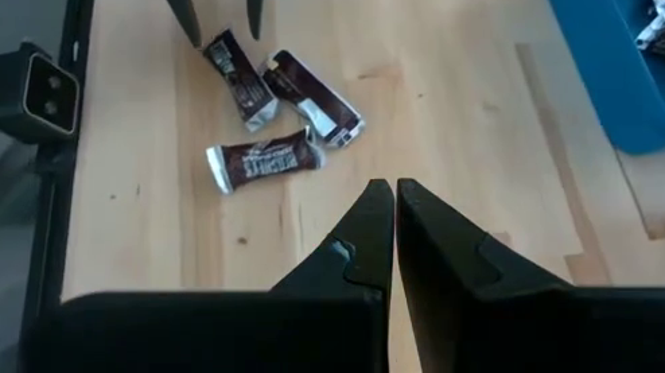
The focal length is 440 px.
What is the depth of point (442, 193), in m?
0.29
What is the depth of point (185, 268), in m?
0.27
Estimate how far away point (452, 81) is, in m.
0.32
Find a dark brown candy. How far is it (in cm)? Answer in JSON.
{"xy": [242, 163], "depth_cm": 27.9}
